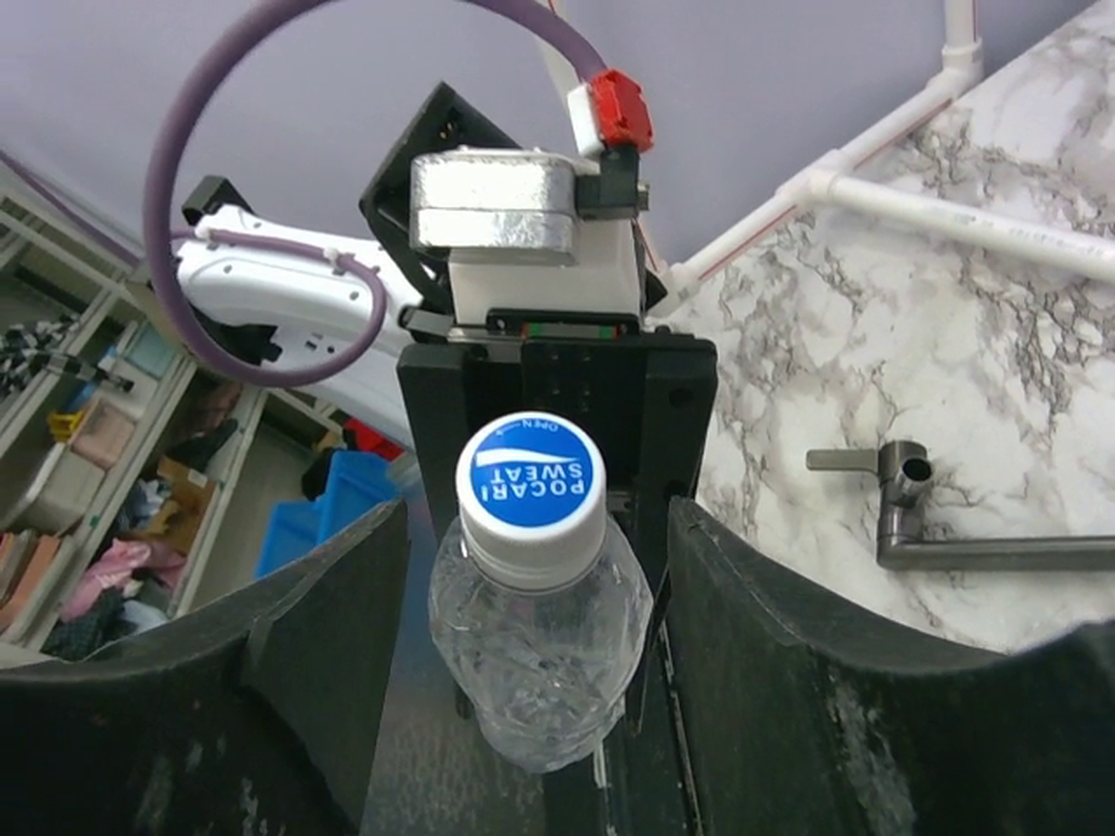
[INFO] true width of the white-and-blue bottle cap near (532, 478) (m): 0.028
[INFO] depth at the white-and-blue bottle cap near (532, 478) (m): 0.132
